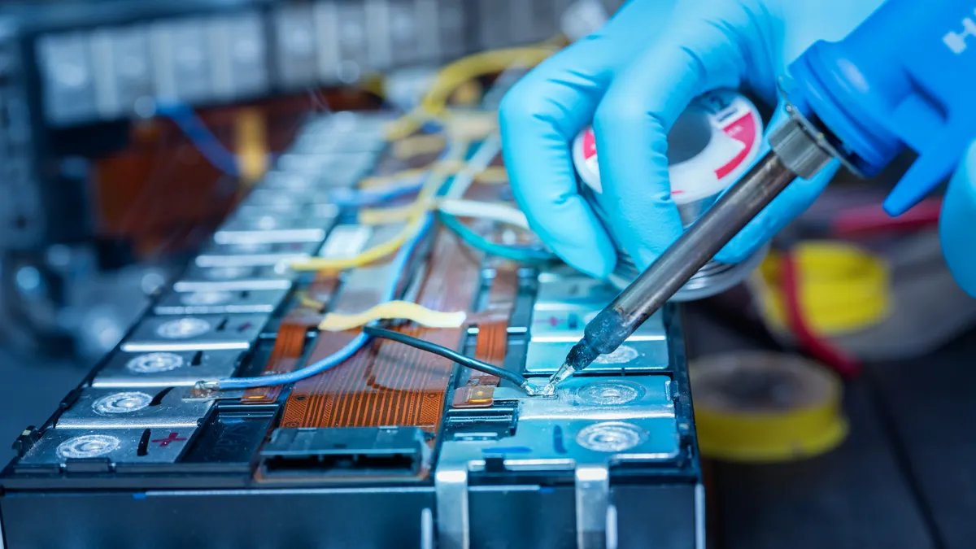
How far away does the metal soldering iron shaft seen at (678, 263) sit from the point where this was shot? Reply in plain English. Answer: From where the picture was taken, the metal soldering iron shaft seen at (678, 263) is about 36.8 cm away.
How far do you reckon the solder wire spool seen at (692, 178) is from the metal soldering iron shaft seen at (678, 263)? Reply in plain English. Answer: The distance of the solder wire spool seen at (692, 178) from the metal soldering iron shaft seen at (678, 263) is about 4.2 cm.
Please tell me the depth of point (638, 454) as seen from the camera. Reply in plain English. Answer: The estimated depth of point (638, 454) from the camera is 34.8 cm.
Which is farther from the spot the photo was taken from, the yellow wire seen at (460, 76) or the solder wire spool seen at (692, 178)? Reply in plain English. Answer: Between the yellow wire seen at (460, 76) and the solder wire spool seen at (692, 178), the more distant from the lens is the yellow wire.
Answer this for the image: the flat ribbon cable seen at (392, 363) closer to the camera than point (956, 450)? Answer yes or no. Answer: yes
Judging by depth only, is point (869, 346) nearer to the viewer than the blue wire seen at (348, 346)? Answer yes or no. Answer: no
